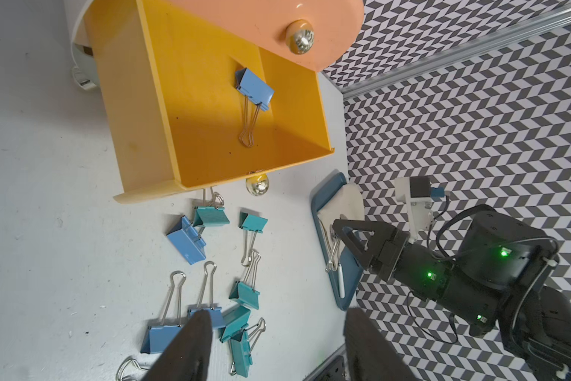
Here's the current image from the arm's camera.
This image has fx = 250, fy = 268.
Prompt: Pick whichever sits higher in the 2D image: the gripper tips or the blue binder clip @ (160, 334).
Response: The gripper tips are higher in the 2D image.

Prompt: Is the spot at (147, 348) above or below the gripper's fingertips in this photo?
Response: The spot at (147, 348) appears below the gripper's fingertips in the photo.

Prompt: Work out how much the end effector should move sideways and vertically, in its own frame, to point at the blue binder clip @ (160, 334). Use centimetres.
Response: The gripper should go 11.8 centimetres to the left and 19.2 centimetres down.

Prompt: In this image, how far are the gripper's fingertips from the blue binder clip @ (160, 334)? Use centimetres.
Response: About 25.1 centimetres straight-line.

